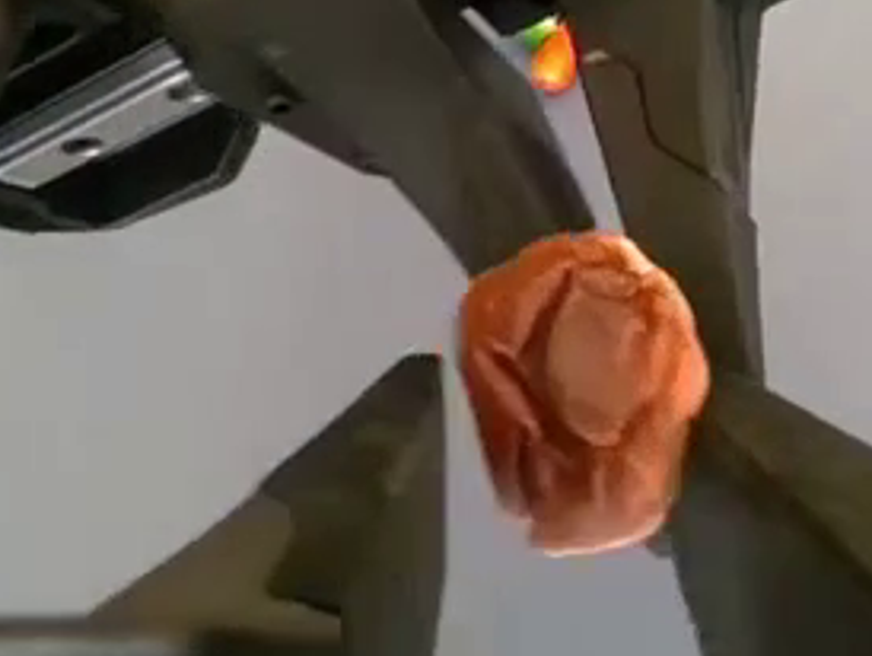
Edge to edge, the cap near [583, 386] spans 0.021 meters.
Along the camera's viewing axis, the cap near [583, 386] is 0.092 meters out.
